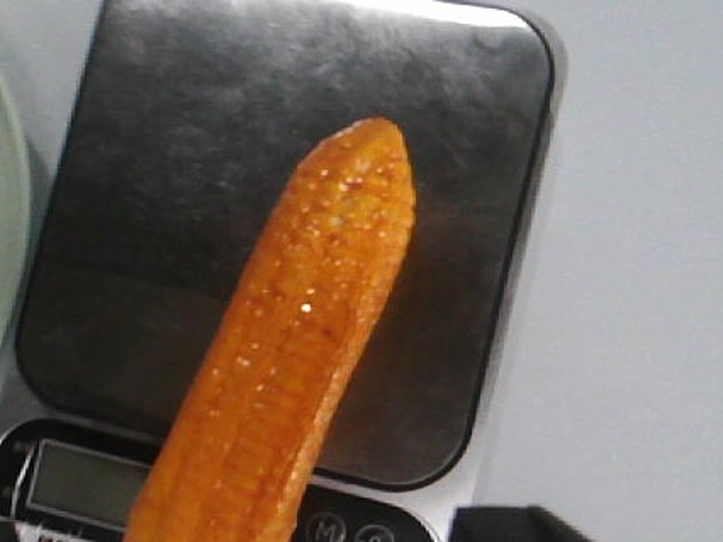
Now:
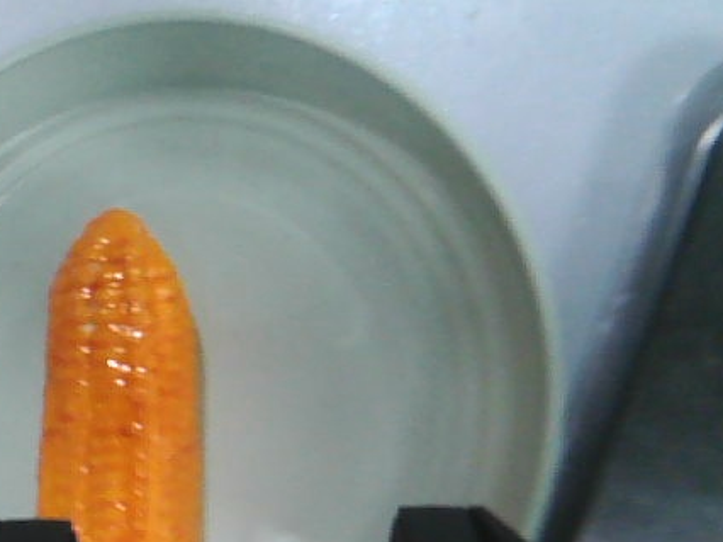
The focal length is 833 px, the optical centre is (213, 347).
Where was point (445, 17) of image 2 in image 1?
out of view
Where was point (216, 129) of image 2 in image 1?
out of view
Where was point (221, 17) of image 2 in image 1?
out of view
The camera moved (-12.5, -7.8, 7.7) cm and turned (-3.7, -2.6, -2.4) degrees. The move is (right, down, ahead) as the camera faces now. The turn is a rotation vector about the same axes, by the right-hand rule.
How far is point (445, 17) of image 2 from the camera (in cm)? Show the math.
Same point in image 1: out of view, so can't triangulate
Estimated depth ≈ 22.1 cm
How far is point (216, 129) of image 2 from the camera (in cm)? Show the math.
Same point in image 1: out of view, so can't triangulate
Estimated depth ≈ 22.2 cm
